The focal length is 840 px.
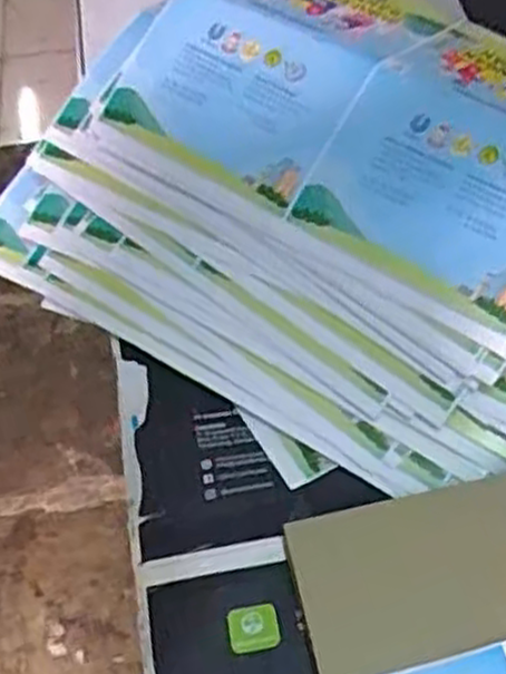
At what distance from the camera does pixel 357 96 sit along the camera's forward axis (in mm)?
520

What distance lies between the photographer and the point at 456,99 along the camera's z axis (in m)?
0.508

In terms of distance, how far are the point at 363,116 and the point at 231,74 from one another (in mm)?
97

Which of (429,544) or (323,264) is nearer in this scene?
(429,544)

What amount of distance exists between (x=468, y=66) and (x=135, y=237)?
236 mm

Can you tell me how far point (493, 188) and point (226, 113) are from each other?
179mm

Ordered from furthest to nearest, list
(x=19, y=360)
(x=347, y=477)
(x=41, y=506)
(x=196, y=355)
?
(x=19, y=360) → (x=41, y=506) → (x=196, y=355) → (x=347, y=477)

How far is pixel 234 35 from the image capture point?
0.567 meters

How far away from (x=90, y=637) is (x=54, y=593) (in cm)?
9.7

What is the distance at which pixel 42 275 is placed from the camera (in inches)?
23.15

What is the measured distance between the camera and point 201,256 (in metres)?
0.544

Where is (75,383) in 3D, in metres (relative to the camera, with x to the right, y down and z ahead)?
(-0.323, 0.088, 1.571)

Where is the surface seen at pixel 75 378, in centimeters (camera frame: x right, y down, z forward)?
(-32.6, 7.9, 158.8)

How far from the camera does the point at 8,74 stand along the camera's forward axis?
7.481 feet

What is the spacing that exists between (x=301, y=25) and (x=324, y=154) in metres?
0.101

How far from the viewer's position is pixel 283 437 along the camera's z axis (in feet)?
1.636

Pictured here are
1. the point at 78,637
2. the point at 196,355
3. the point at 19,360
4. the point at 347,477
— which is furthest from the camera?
the point at 19,360

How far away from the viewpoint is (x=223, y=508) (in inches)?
18.70

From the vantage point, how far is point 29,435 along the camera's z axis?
5.123 feet

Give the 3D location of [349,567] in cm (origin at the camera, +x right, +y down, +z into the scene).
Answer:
(4.9, 11.7, 41.6)

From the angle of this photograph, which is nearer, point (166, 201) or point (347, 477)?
point (347, 477)

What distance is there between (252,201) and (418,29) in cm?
16.3
